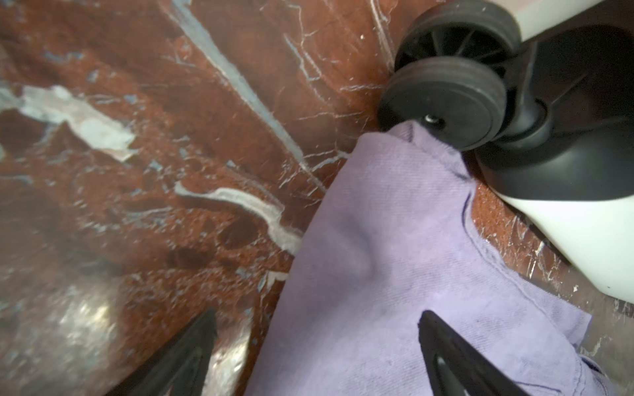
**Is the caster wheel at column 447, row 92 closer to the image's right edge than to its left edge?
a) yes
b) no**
a

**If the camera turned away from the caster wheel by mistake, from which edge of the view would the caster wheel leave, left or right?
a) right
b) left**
a

